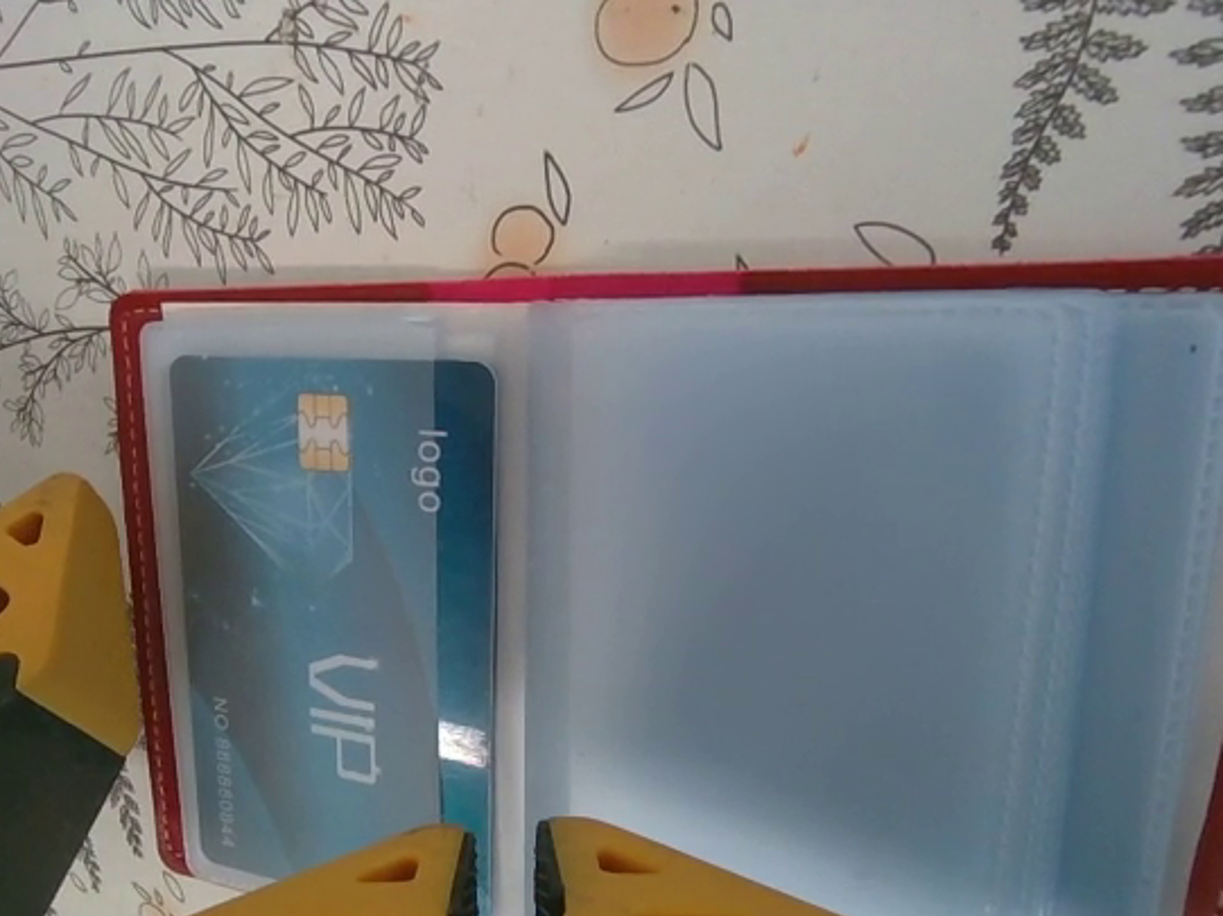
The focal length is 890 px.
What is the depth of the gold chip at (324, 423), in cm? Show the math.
Physical size ≈ 1.1 cm
Opposite edges: (324, 394), (324, 471)
Size in the image = 471 - 394 = 77 px
Depth = focal length · physical size / size in the image = 890 · 1.1 / 77 = 12.7 cm
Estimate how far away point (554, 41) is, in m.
0.112
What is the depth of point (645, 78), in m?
0.108
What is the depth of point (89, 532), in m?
0.132
